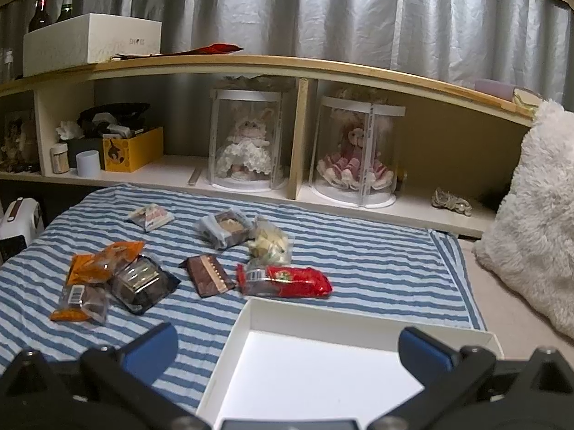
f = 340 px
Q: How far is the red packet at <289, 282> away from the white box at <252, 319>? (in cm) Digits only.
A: 8.1
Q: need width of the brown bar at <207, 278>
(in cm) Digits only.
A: 5.1
